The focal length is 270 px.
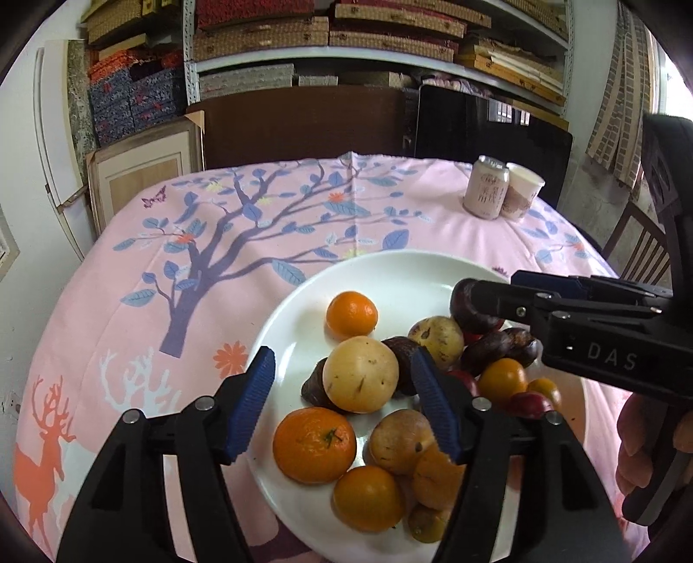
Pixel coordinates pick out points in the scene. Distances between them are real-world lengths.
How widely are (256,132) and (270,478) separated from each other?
110.0 cm

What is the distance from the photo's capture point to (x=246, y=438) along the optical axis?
7.4 centimetres

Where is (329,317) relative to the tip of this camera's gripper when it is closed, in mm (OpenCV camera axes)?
(-9, -12, 59)

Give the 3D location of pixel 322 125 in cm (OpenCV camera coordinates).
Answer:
(-7.8, -63.3, 92.1)

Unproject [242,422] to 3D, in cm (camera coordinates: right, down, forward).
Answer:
(-3.3, 4.5, 7.5)

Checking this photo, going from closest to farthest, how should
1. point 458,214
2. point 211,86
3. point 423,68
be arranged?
point 458,214 < point 211,86 < point 423,68

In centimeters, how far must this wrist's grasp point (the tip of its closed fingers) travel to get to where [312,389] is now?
3.6

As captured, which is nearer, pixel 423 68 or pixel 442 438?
pixel 442 438

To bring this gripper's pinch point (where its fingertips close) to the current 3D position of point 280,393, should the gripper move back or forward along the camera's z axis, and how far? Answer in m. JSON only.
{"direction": "forward", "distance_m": 0.030}

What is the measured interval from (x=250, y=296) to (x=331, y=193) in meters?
0.228

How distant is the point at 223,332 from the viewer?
209 mm

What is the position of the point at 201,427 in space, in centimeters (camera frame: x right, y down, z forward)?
(-4.1, 4.2, 6.2)

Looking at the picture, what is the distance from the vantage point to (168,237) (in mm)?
308

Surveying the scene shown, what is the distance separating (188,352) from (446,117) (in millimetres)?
1131

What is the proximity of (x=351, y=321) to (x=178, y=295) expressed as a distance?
0.183 metres

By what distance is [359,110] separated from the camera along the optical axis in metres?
0.896

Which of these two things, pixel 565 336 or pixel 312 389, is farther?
pixel 312 389

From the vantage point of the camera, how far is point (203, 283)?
0.251 m

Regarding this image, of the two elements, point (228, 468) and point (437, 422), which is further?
point (228, 468)

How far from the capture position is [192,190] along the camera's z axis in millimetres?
400

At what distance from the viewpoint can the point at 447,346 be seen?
15.9 centimetres

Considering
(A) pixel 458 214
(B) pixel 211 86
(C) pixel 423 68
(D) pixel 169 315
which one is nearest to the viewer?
(D) pixel 169 315

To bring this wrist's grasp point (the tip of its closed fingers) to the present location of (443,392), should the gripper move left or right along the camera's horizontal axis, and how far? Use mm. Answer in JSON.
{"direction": "right", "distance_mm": 35}

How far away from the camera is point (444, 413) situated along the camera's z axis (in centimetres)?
7.4

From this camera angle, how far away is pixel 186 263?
0.889ft

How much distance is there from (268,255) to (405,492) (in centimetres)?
25.2

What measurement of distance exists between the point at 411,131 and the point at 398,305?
1.014m
